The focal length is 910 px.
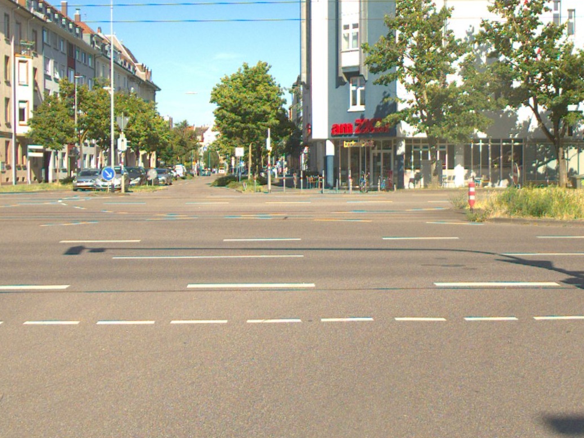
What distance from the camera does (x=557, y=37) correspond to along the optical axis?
48426 millimetres

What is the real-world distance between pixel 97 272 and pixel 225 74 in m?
66.1

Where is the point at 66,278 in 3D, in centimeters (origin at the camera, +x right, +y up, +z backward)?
(-288, -72, -1181)

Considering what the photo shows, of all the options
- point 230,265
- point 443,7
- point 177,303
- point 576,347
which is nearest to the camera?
point 576,347

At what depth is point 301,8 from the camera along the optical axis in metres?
58.4

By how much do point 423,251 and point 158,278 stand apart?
15.8 feet

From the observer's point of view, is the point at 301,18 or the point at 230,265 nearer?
the point at 230,265

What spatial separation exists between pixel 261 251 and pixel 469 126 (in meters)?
33.1

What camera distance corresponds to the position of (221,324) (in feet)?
27.8

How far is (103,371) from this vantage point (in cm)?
673

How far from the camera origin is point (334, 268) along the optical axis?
1252 centimetres

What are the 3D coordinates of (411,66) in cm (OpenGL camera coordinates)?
(614, 744, -4591)

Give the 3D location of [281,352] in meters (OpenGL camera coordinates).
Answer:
(-0.08, -1.02, -7.35)

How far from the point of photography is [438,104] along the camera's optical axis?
43.5 meters

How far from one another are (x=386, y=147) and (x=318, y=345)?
54592 millimetres

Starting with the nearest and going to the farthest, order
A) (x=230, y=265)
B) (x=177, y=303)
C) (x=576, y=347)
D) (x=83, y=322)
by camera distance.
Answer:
(x=576, y=347) < (x=83, y=322) < (x=177, y=303) < (x=230, y=265)

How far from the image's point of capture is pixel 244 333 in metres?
8.03

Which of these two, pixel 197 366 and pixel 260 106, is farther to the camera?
pixel 260 106

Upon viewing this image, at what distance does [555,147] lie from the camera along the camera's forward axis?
2010 inches

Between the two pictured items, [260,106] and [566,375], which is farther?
[260,106]

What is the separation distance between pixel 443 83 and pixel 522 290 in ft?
124

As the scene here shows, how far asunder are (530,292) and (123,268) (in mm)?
5665

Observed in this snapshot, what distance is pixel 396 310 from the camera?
30.0 feet
